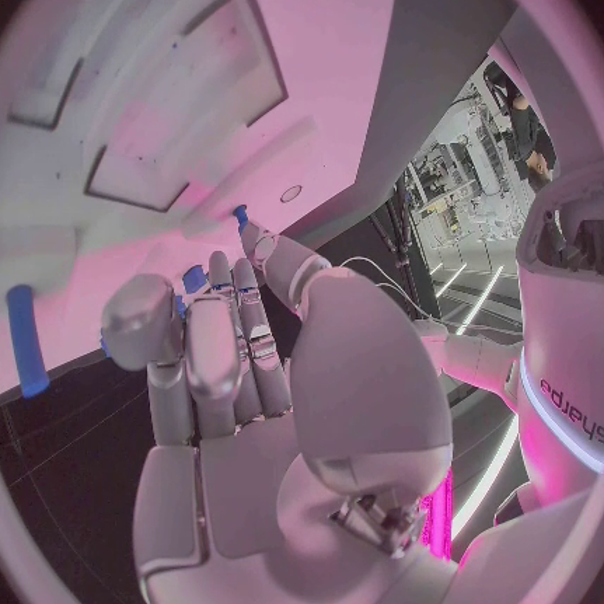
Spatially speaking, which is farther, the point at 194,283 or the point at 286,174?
the point at 194,283

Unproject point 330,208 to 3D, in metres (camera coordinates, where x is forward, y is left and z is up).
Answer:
(0.297, -0.047, 0.124)

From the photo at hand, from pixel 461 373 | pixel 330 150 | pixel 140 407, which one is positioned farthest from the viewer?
pixel 140 407

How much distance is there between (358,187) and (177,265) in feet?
0.873

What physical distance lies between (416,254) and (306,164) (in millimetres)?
1511

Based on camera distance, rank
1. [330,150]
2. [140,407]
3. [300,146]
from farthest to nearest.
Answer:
1. [140,407]
2. [330,150]
3. [300,146]

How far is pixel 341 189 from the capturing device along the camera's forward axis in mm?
240

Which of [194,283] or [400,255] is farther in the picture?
[400,255]

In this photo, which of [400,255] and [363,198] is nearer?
[363,198]

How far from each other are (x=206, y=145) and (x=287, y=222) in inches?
7.62

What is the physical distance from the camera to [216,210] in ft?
0.396

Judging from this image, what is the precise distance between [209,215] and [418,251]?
5.239 feet

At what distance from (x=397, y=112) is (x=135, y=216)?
0.207m

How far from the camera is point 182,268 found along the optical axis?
0.161m

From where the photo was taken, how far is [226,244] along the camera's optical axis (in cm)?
18.2

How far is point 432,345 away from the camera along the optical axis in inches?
15.32

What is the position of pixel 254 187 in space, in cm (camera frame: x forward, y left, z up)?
(12.3, 3.4, 6.6)

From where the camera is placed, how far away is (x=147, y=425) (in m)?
0.566

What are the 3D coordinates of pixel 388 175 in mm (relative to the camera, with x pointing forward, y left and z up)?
(301, -162, 188)

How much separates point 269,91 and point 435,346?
496 millimetres

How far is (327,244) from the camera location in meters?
0.684

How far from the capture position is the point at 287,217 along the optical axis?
227 millimetres

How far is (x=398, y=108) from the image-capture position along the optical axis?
11.8cm
